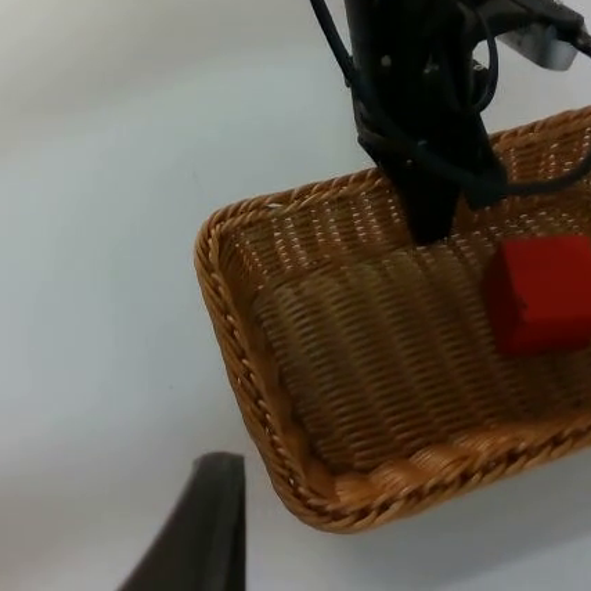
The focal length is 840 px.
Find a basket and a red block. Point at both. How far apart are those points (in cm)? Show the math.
Basket: pixel (381, 403), depth ≈ 48.3 cm
Red block: pixel (547, 299), depth ≈ 45.7 cm
Offset across the image ≈ 10.4 cm
Depth offset = 48.3 - 45.7 = 2.6 cm
Straight-line distance = √(offset across the image² + depth offset²) = √(10.4² + 2.6²) = 10.7 cm
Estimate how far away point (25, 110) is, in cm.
57.8
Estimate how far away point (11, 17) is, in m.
0.614
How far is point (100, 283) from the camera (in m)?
0.523
